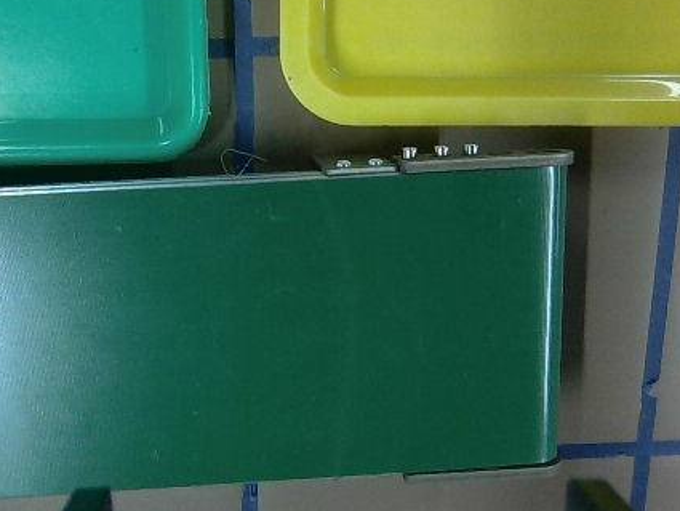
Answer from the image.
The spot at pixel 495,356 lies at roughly 0.37 m from the camera.
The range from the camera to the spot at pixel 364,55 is 0.39 m.
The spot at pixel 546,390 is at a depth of 0.37 m.
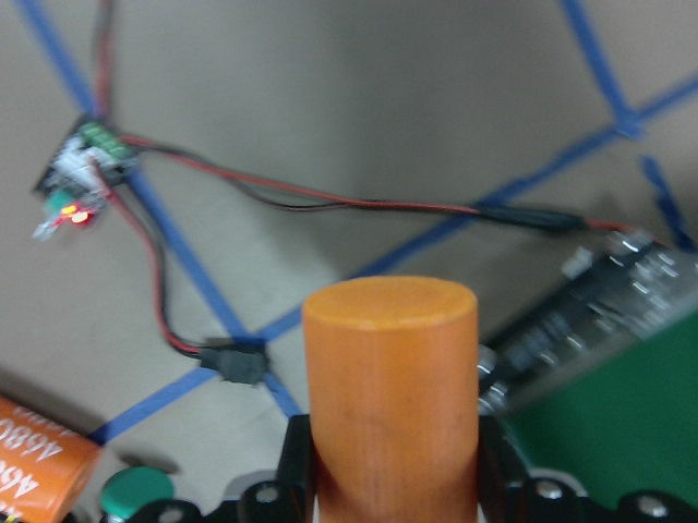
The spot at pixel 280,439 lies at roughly 0.30 m from the camera.
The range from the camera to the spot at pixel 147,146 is 0.27 m.
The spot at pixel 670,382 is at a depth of 0.22 m.
